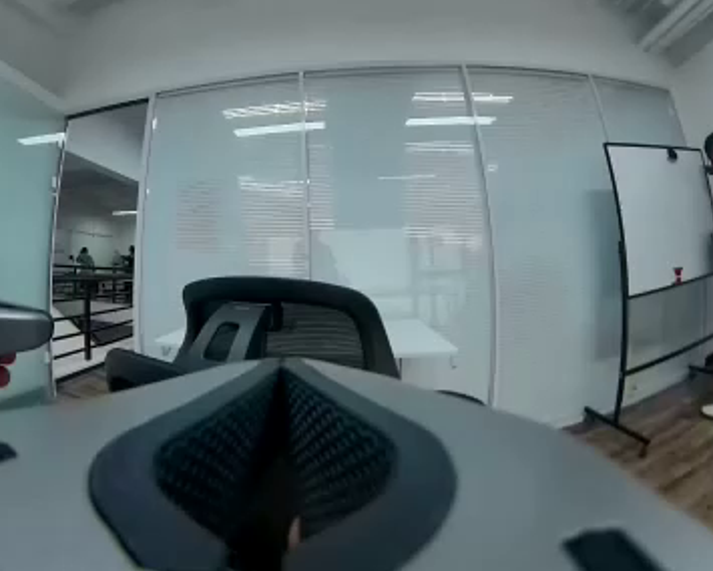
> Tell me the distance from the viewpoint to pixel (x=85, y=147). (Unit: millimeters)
1612 millimeters.
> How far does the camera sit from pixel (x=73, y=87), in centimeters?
143.6 centimeters.
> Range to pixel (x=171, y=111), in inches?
61.0 inches.
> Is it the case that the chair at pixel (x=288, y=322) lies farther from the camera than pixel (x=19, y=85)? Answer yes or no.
No.
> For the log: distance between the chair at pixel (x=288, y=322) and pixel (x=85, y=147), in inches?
103.4 inches.
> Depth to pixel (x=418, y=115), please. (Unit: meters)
1.672 meters.
